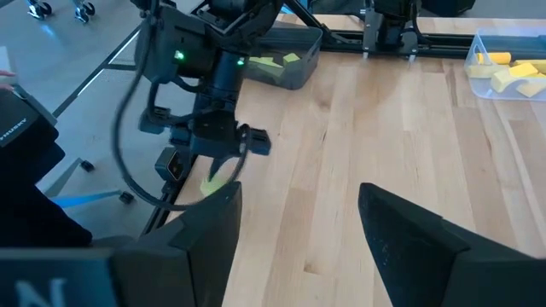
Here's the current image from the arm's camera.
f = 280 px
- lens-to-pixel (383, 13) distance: 631 mm
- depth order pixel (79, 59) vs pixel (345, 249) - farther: pixel (79, 59)
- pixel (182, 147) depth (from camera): 366 mm
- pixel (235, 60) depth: 339 mm
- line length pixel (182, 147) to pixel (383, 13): 553 mm
